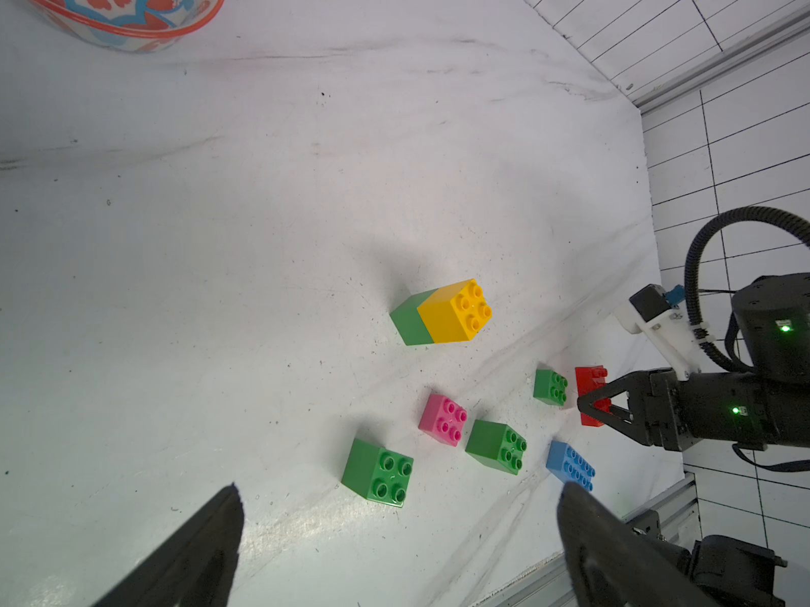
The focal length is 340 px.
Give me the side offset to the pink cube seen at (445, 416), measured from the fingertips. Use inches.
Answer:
2.0 right
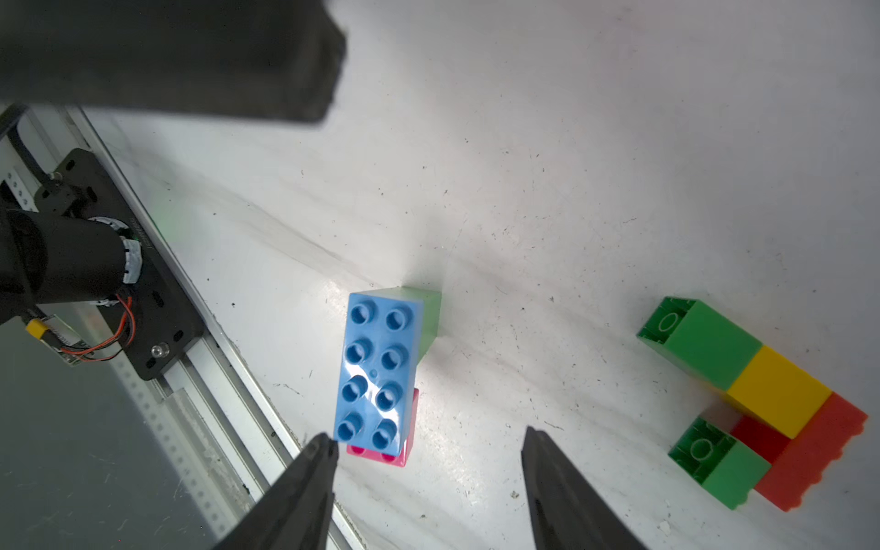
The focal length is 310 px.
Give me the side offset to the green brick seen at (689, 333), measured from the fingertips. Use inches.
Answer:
5.7 right
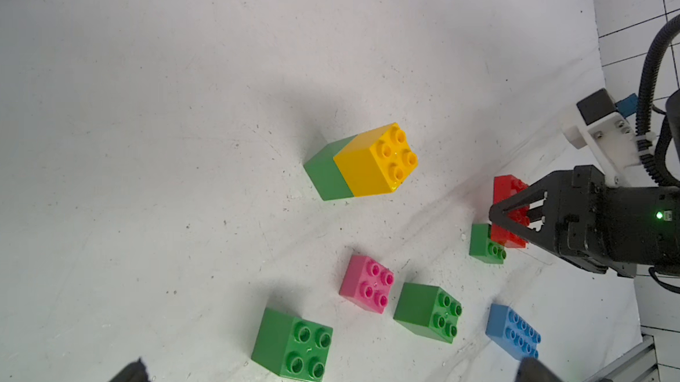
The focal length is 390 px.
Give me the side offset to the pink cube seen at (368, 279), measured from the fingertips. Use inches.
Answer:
1.6 right
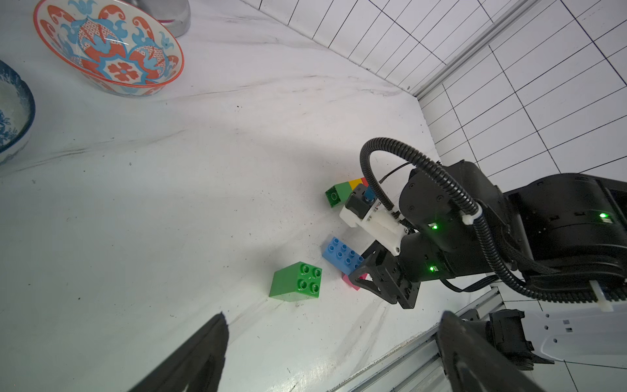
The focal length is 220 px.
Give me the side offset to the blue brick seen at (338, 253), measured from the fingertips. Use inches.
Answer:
0.9 right
